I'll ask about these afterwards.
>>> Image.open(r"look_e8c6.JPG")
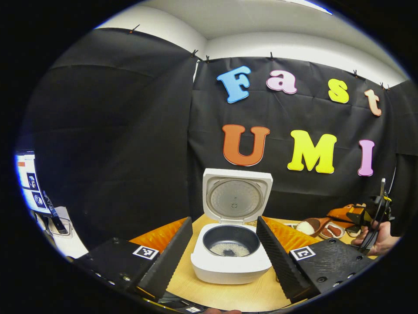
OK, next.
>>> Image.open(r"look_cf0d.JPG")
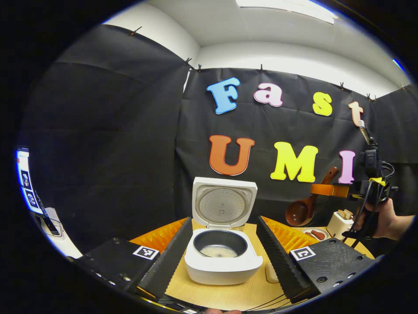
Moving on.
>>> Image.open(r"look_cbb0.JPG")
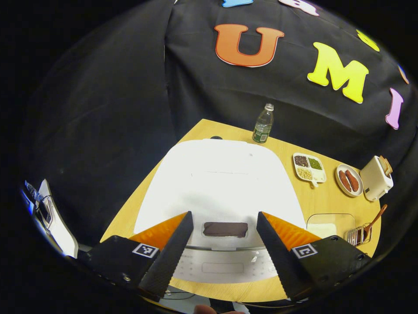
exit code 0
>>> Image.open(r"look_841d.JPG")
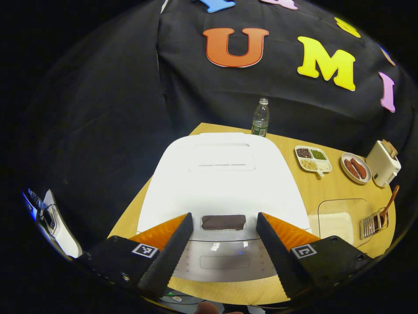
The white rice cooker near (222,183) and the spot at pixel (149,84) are sixty-seven centimetres apart.
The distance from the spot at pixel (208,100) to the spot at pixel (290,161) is forty-nine centimetres.
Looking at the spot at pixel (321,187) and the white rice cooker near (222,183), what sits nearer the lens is the white rice cooker near (222,183).
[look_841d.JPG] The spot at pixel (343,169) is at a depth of thirty-four centimetres.
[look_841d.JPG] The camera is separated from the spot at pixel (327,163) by thirty-seven centimetres.
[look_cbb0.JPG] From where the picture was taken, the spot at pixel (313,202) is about thirty-two centimetres away.
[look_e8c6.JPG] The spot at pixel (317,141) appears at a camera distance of sixty-six centimetres.
